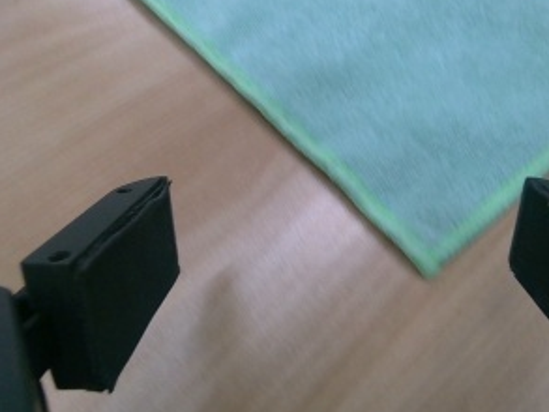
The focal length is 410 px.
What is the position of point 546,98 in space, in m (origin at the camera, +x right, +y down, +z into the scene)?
(0.105, -0.042, 0.146)

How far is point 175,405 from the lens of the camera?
116 mm

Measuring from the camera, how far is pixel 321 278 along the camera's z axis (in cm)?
12.7

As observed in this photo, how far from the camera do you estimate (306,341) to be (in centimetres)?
12.0

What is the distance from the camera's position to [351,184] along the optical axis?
0.454 feet

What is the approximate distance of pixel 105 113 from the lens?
158 mm

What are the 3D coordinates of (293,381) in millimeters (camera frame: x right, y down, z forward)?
(6, 50, 116)

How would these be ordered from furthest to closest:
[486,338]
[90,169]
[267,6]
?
[267,6] → [90,169] → [486,338]

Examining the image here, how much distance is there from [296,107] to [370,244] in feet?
0.193

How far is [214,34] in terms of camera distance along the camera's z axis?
17.0 centimetres

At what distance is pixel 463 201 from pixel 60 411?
136mm

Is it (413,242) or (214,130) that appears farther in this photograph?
(214,130)

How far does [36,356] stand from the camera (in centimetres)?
6.7

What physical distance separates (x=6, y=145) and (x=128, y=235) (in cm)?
10.6

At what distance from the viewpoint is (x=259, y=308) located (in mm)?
125

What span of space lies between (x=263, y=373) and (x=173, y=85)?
0.361ft

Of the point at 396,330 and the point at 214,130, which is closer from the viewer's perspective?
the point at 396,330

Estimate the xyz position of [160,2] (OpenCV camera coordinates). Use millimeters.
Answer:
(-49, -88, 180)

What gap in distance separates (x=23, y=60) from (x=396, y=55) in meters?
0.148

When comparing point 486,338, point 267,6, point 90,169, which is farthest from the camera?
point 267,6

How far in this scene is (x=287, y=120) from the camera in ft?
0.494

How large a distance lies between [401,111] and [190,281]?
96 millimetres

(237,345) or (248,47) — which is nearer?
(237,345)
